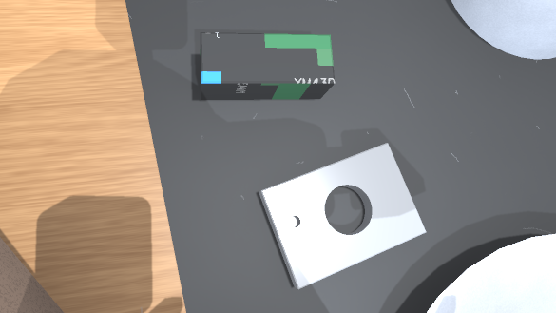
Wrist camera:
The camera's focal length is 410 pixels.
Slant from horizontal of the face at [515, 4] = 90°
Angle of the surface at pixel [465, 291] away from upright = 70°
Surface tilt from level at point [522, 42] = 90°
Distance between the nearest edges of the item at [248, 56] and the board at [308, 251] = 3 cm
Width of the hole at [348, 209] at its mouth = 2 cm
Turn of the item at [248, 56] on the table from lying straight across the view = 4°
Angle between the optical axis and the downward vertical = 14°
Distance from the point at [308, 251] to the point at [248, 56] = 8 cm
